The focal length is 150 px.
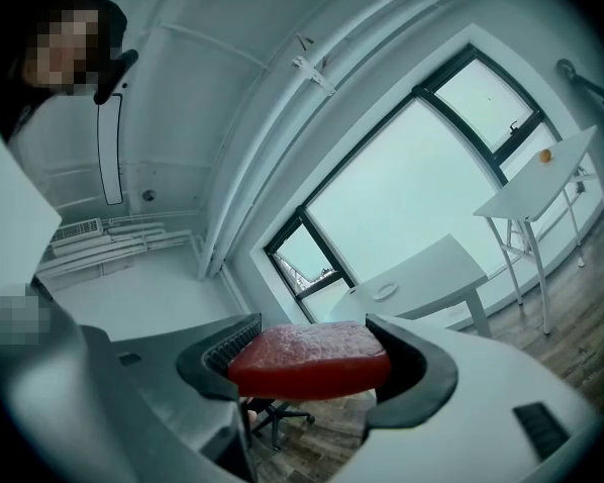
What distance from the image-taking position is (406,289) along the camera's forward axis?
0.57 meters

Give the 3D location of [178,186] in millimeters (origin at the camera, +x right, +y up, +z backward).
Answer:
(-1964, 855, -1984)

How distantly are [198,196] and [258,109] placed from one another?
1929mm

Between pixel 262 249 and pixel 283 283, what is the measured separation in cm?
58.6

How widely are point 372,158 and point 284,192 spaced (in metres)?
0.90

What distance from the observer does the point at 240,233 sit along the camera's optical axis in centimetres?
199.4

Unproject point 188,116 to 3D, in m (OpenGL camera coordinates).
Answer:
(-1.348, 1.438, -1.250)

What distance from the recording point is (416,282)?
55.8cm

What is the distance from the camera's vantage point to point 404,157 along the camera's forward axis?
1.03 m

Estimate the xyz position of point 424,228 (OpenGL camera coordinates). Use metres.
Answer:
(1.032, 0.104, -1.067)

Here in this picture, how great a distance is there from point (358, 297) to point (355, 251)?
664mm

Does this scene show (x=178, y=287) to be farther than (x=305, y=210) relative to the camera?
Yes

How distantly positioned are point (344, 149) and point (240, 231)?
1.55 metres

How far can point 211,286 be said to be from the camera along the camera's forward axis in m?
2.37

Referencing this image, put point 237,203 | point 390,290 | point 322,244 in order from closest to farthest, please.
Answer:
point 390,290 → point 237,203 → point 322,244

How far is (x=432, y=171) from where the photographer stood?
0.92m

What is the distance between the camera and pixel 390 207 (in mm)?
1211

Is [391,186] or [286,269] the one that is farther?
[286,269]

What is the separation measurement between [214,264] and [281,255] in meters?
1.03

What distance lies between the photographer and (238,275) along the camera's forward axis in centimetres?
241.1

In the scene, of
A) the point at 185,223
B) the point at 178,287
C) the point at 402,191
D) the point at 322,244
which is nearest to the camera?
the point at 402,191

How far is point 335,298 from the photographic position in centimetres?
175.0

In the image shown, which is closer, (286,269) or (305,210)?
(305,210)
